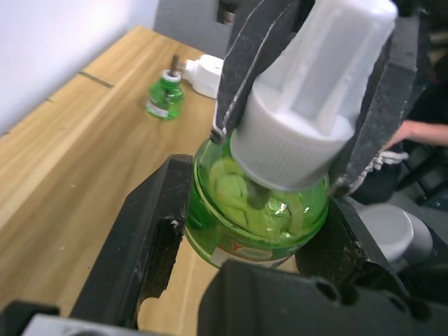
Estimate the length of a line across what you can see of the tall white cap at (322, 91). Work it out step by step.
True size ≈ 2.2 cm
Edges: (267, 68), (359, 107)
Apparent size = √((359 − 267)² + (107 − 68)²) = 100 px
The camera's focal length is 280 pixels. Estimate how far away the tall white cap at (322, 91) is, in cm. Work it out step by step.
Depth = focal length × true size ÷ apparent size = 280 × 2.2 ÷ 100 = 6.2 cm
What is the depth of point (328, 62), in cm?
5.4
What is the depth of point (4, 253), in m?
0.223
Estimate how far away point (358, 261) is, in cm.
6.6
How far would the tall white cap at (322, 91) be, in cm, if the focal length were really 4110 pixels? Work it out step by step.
Depth = focal length × true size ÷ apparent size = 4110 × 2.2 ÷ 100 = 90.4 cm
